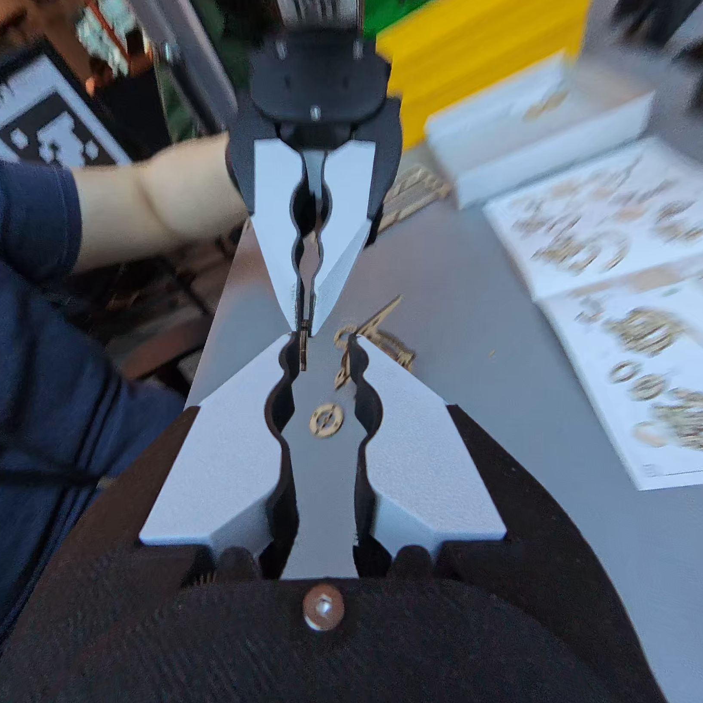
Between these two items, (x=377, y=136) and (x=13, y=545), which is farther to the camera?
(x=13, y=545)

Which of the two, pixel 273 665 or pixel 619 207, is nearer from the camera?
pixel 273 665

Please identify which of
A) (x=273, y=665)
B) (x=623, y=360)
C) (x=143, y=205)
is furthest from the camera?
(x=143, y=205)

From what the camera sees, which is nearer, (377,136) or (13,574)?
(377,136)

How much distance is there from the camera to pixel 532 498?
71 millimetres

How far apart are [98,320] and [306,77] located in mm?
2338

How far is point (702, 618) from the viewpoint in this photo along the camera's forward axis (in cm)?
15.0

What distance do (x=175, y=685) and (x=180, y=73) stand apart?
0.95 m

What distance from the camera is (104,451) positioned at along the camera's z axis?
325 millimetres

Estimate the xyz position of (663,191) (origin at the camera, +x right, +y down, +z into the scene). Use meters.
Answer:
(0.244, -0.125, 0.296)

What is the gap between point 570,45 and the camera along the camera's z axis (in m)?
0.47

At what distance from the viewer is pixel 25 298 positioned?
32.1cm

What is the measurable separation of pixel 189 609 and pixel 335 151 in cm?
21.2

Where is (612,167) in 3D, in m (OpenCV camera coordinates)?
(0.238, -0.168, 0.343)

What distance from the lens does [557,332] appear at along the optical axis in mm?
260

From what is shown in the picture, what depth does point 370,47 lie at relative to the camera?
0.620 ft

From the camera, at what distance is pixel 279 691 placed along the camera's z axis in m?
0.04

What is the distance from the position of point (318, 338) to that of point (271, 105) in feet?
0.67

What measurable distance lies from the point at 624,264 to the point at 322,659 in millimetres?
320

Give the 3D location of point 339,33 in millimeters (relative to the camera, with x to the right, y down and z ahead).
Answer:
(-7, -165, 188)

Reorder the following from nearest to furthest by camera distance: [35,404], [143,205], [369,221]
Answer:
[369,221]
[35,404]
[143,205]

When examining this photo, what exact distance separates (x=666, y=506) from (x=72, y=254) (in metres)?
0.53

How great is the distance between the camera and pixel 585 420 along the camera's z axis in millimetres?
215
